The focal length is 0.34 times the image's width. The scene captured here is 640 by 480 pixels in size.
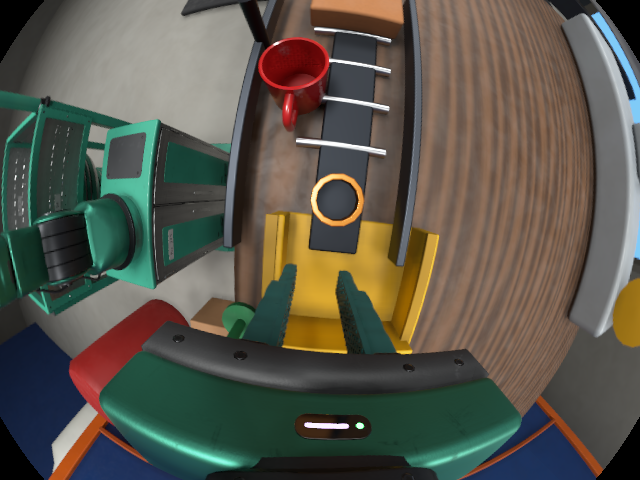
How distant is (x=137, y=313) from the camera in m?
1.028

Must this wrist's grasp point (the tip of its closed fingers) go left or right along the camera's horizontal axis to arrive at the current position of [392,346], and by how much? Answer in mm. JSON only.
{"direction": "right", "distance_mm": 38}

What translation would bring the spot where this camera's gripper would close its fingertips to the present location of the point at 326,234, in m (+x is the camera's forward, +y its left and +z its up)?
(0.098, -0.012, 0.044)

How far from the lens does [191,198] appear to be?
0.569 m

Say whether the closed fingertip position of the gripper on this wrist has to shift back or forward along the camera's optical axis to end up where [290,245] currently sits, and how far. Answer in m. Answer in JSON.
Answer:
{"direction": "forward", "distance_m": 0.108}

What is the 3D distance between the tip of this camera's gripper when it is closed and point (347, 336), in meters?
0.083

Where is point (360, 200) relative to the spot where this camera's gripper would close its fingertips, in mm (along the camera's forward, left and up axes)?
(70, -55, 87)

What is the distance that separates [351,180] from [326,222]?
0.062 meters

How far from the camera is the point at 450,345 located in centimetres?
36.8

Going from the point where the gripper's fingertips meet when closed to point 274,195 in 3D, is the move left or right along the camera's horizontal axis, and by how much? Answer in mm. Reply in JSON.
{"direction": "left", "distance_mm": 62}

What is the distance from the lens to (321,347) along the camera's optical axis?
261 millimetres

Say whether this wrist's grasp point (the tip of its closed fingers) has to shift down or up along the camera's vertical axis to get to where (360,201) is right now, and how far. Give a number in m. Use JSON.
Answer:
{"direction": "up", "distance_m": 0.086}

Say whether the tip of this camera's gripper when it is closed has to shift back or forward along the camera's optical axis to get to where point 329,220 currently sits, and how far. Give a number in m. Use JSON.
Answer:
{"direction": "forward", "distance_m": 0.075}

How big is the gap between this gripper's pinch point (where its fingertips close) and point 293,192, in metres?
0.149

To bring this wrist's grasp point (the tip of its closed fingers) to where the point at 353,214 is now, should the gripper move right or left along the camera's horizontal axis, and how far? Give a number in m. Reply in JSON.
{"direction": "right", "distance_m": 0.046}

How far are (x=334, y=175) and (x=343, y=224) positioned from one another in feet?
0.209

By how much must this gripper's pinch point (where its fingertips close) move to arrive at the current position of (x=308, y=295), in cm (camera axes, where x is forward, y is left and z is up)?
(12.4, 1.4, -4.8)

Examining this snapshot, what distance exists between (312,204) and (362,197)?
6.4 cm

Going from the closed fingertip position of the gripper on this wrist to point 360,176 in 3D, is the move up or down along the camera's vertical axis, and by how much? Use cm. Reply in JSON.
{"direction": "up", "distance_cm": 12.3}

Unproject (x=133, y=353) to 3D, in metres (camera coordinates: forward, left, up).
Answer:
(0.759, 0.991, -0.603)
